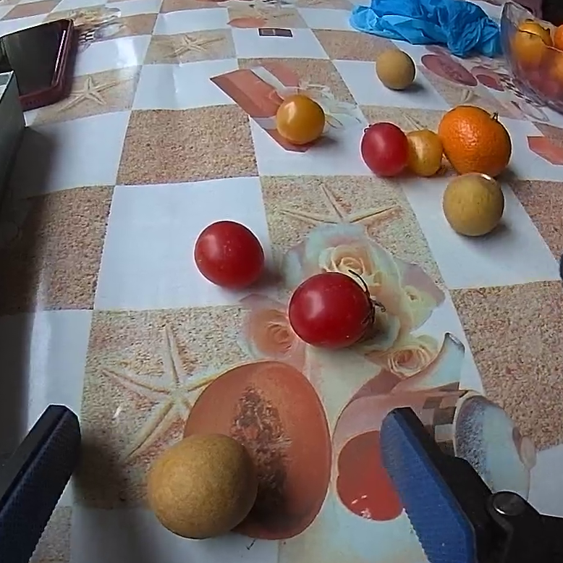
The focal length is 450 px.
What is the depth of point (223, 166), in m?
0.20
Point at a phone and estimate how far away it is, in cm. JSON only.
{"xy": [37, 53], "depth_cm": 28.1}
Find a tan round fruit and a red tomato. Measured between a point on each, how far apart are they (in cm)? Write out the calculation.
Tan round fruit: at (202, 484), depth ≈ 9.1 cm
Red tomato: at (226, 252), depth ≈ 14.1 cm
Offset across the image ≈ 5.5 cm
Depth offset = 14.1 - 9.1 = 5.0 cm
Total distance = sqrt(offset across the image^2 + depth offset^2) = sqrt(5.5^2 + 5.0^2) = 7.4 cm
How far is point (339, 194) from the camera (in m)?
0.18
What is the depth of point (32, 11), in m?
0.39
